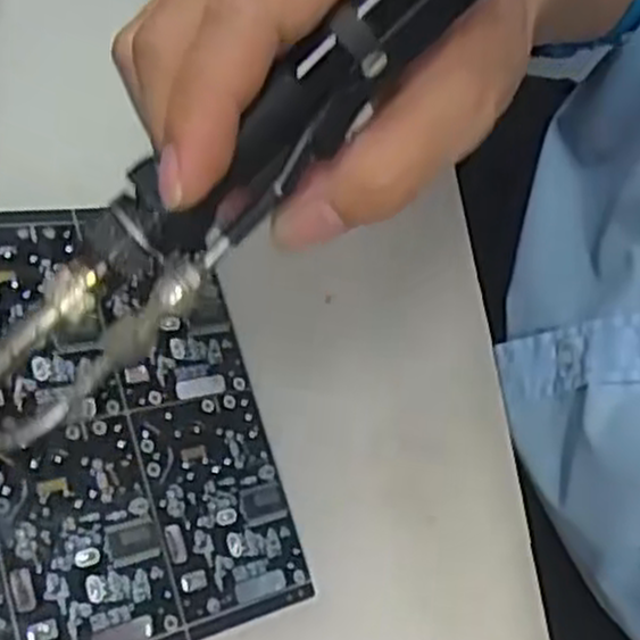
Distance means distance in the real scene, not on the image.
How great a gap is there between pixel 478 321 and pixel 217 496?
0.11 metres

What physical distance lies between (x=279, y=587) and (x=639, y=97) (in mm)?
256

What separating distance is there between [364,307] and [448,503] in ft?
0.24

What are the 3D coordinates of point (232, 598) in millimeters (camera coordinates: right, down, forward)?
(-26, 83, 276)

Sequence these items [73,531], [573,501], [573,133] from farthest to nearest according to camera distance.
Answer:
[573,133]
[573,501]
[73,531]

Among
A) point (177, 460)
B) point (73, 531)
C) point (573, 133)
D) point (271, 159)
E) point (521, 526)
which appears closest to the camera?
point (271, 159)

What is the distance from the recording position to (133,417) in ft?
0.91

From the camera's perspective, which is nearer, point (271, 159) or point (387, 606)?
point (271, 159)

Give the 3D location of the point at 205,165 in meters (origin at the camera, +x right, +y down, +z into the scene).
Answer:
(-0.025, -0.034, 0.199)

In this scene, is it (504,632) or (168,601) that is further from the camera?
(504,632)

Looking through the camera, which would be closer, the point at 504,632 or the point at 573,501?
the point at 504,632

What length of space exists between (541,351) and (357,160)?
0.767 ft

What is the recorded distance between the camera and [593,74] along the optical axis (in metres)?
0.43

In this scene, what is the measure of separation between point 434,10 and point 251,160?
56mm

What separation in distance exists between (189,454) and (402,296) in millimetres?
97

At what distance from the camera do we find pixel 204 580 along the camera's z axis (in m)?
0.27

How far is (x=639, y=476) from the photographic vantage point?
0.35 metres

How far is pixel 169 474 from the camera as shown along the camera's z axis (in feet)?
0.91

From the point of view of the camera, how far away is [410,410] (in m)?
0.32

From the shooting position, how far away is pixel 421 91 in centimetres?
22.3

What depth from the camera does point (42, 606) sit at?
242 mm

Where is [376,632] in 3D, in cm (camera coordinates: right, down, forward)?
(1.8, 10.2, 30.5)

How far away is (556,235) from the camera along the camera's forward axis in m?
0.45
